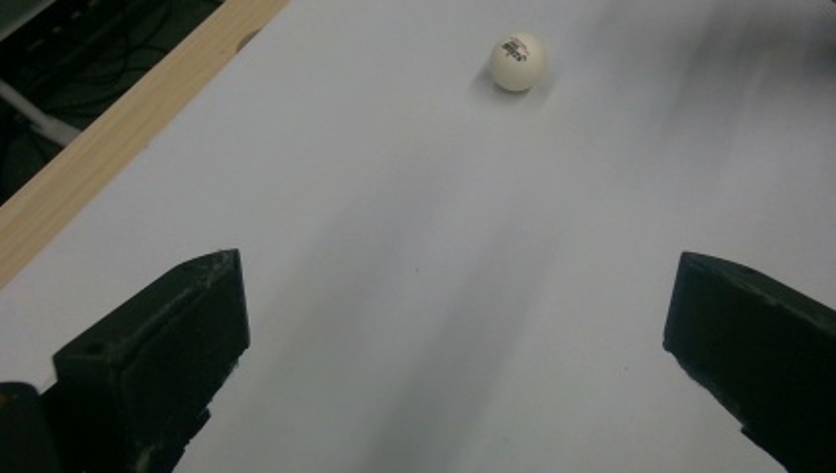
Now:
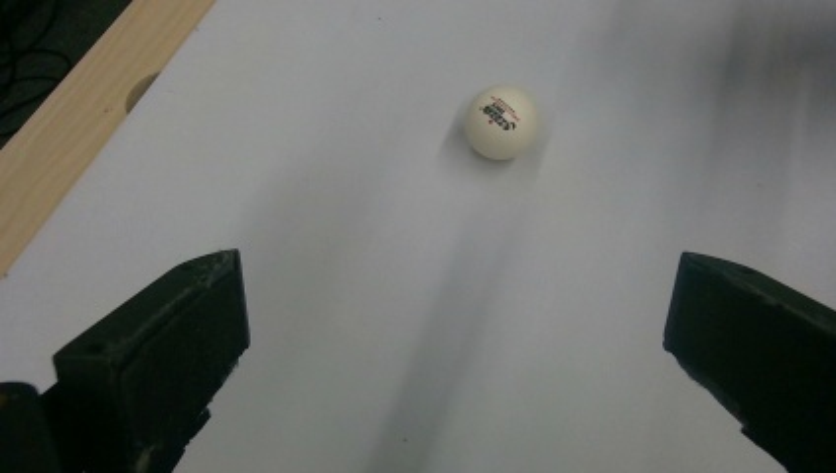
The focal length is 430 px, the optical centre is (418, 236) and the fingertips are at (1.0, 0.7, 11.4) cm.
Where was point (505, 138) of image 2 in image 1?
[518, 68]
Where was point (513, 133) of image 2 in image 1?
[524, 64]
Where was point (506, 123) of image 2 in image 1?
[519, 55]
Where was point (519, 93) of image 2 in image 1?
[532, 36]
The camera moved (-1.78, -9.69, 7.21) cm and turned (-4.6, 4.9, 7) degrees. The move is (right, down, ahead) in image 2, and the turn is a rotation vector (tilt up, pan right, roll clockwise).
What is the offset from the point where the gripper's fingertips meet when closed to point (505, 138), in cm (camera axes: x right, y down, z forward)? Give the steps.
Match in image 1: (518, 68)
Lens distortion: small
Corrected for the turn = (518, 68) rotated by (4.6, -4.9, -7) degrees = (459, 21)
Disparity in y = 21 - 138 = -117 px
Pixels from centre = 21 - 236 = -215 px
Depth = (focal length * move down - pixels from centre * move ahead) / disparity = (430 * (-9.69) - (-215) * 7.21) / (-117) = (-4166.7 - (-1550.15)) / (-117) = -2616.55 / (-117) = 22.4 cm
Right of the camera = (x - centre x) * depth / focal length = (505 - 418) * 22.4 / 430 = 4.5 cm
Down from the camera = (y - centre y) * depth / focal length = (138 - 236) * 22.4 / 430 = -5.1 cm
From the fingertips = (right, down, depth) - fingertips = (4.5, -5.1, 22.4) - (1.0, 0.7, 11.4) = (3.5, -5.8, 11.0) cm
Between the fingers? no
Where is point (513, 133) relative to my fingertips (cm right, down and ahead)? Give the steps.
Match in image 1: (524, 64)
Lens distortion: small
Corrected for the turn = (524, 64) rotated by (4.6, -4.9, -7) degrees = (465, 16)
Disparity in y = 16 - 133 = -117 px
Pixels from centre = 16 - 236 = -220 px
Depth = (focal length * move down - pixels from centre * move ahead) / disparity = (430 * (-9.69) - (-220) * 7.21) / (-117) = (-4166.7 - (-1586.2)) / (-117) = -2580.5 / (-117) = 22.1 cm
Right of the camera = (x - centre x) * depth / focal length = (513 - 418) * 22.1 / 430 = 4.9 cm
Down from the camera = (y - centre y) * depth / focal length = (133 - 236) * 22.1 / 430 = -5.3 cm
From the fingertips = (right, down, depth) - fingertips = (4.9, -5.3, 22.1) - (1.0, 0.7, 11.4) = (3.9, -6.0, 10.7) cm
Between the fingers? no
